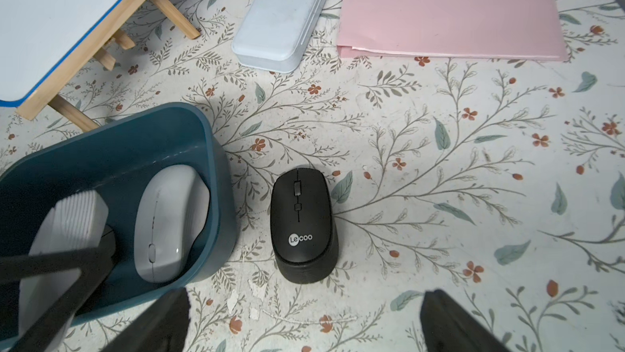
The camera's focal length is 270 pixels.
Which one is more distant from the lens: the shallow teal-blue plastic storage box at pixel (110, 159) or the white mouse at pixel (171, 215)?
The shallow teal-blue plastic storage box.
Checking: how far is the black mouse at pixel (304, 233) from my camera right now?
Approx. 9.1 inches.
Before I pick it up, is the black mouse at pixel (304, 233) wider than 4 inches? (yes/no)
No.
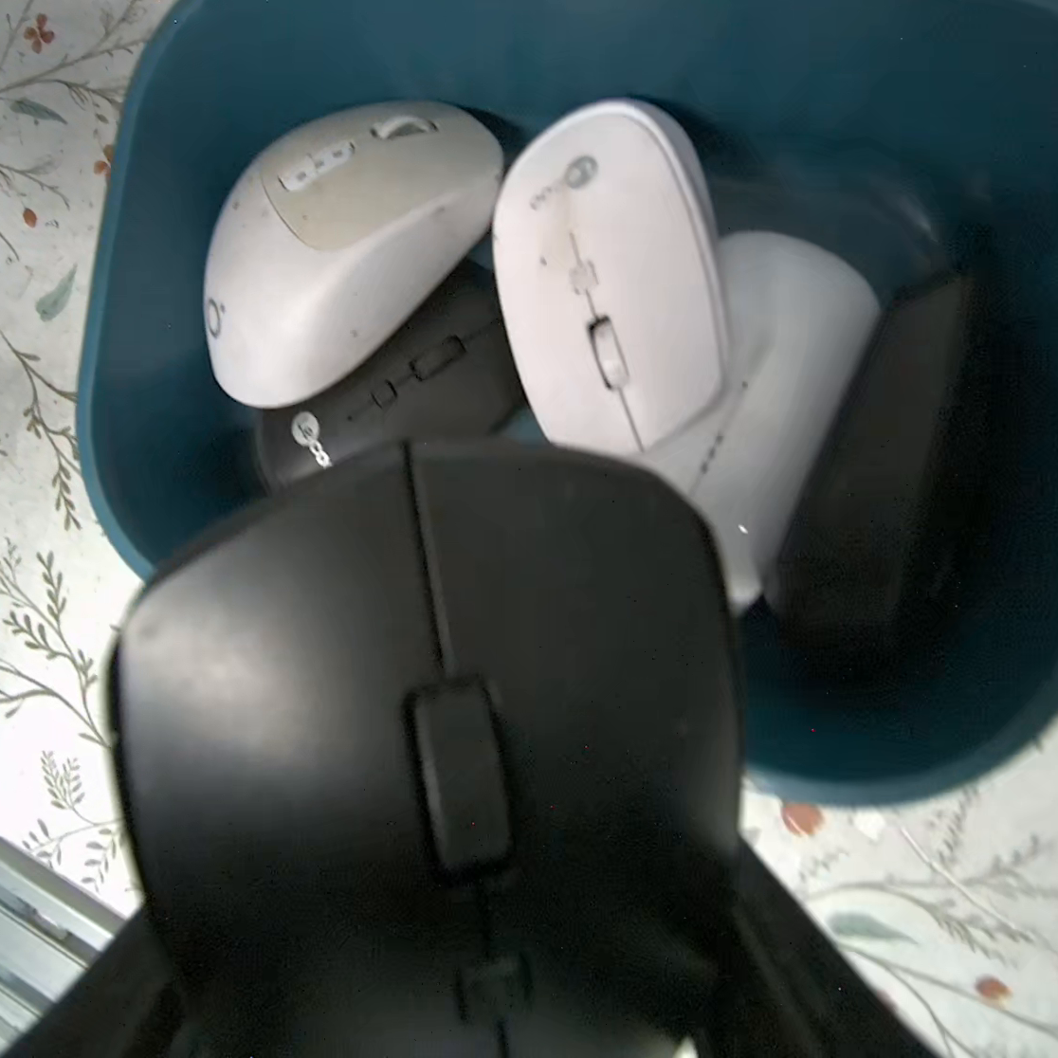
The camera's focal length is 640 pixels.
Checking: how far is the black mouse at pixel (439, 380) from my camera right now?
Approx. 7.7 inches.
